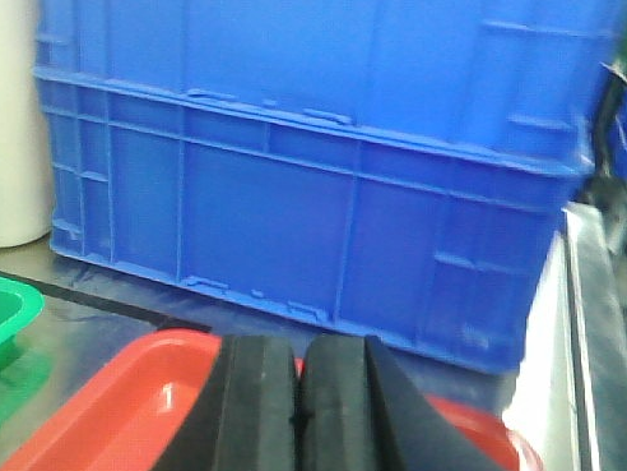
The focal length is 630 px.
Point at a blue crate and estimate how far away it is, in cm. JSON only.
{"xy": [300, 218], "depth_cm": 47.2}
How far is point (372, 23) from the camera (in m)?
0.403
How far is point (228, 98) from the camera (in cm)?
45.8
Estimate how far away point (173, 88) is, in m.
0.469
